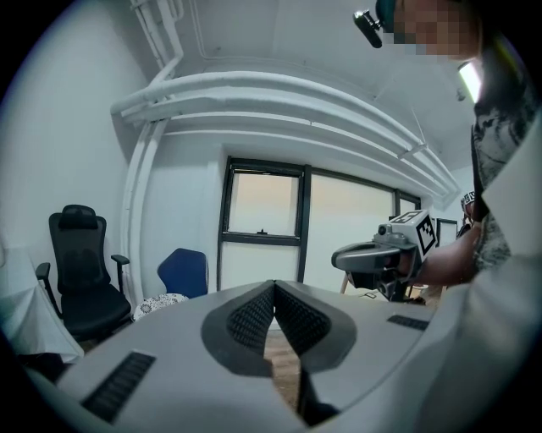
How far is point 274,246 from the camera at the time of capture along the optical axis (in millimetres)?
1403

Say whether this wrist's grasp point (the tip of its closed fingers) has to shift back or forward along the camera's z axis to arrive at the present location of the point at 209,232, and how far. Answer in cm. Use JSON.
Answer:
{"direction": "forward", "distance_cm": 93.3}

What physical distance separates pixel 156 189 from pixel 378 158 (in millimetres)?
2567

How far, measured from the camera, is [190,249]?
3.366 feet

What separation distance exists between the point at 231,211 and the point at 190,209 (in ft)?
1.532

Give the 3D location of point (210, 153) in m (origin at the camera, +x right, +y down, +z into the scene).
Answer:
(-0.574, -0.601, 1.072)

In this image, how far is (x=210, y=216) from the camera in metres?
1.046

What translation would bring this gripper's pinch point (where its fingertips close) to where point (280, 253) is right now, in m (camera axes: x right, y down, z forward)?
(0.100, 0.359, 1.297)

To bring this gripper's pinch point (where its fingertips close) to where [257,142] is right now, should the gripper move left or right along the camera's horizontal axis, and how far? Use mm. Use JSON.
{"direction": "left", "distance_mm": 135}

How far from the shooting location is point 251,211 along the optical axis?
1436 mm

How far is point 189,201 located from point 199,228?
26.8 cm

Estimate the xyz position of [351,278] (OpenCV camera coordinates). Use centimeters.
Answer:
(15.2, 11.8, 20.6)

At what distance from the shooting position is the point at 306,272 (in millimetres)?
1411

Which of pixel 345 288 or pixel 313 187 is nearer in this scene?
pixel 345 288

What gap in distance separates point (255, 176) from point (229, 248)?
870 mm

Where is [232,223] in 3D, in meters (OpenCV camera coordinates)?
(-0.438, 0.078, 1.411)

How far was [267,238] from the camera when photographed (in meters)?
1.374

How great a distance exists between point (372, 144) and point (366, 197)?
73.8 cm

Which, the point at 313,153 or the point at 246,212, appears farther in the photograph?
the point at 246,212

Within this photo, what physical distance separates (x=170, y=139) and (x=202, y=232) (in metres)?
1.094

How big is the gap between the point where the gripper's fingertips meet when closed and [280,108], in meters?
1.202

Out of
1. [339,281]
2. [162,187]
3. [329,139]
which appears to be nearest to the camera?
[162,187]

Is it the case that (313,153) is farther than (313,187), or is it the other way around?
(313,187)

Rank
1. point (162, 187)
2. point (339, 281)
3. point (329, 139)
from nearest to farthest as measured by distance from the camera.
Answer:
point (162, 187), point (329, 139), point (339, 281)

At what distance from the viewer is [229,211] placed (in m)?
1.386

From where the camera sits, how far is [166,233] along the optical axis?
1.006 m

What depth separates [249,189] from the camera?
4.717ft
